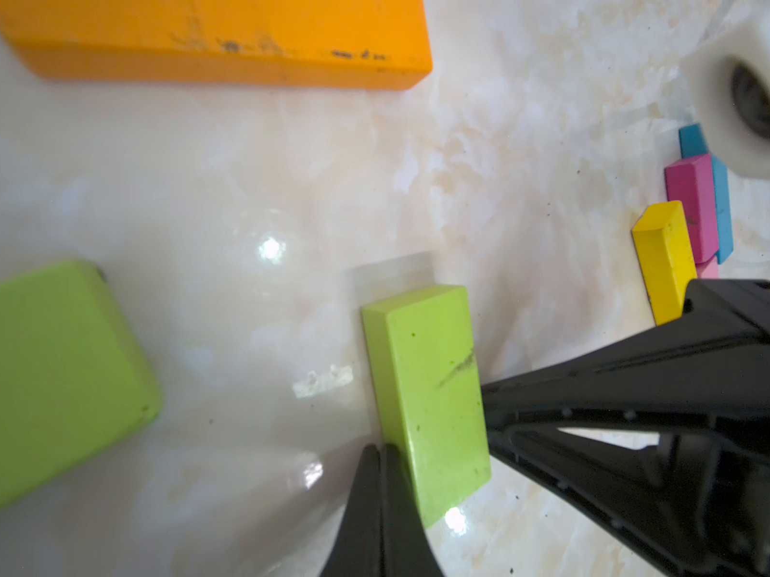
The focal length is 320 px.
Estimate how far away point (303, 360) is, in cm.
8.7
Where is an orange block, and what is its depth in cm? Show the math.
Pixel: (214, 45)
Endpoints: (8, 45), (429, 45)
Apparent span = 429 − 8 = 421 px
Physical span ≈ 8.4 cm
Distance from the camera = focal length × physical span / apparent span = 320 × 8.4 / 421 = 6.4 cm
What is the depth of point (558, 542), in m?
0.151
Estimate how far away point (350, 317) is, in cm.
9.3
